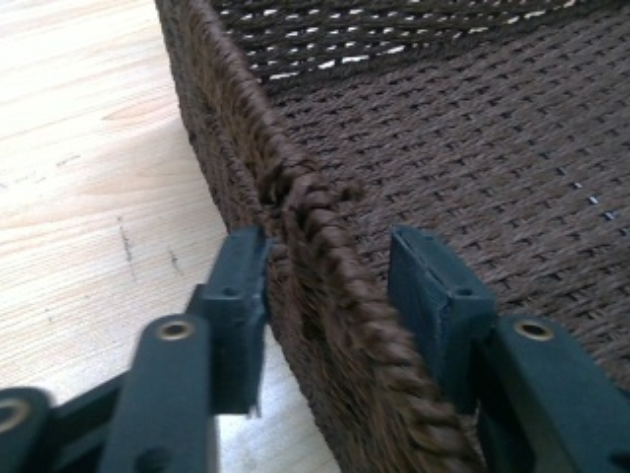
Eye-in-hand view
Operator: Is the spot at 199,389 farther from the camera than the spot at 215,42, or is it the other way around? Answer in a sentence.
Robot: My answer is the spot at 215,42.
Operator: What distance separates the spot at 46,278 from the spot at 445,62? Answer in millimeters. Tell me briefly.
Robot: Best guess: 278 millimeters.
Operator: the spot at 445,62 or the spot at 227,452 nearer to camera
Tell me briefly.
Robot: Going with the spot at 227,452.
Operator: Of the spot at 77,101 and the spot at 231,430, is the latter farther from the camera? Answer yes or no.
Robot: No.
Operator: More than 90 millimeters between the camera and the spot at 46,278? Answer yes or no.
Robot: Yes.
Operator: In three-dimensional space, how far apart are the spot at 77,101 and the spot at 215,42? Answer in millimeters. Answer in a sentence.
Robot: It's about 188 millimeters.
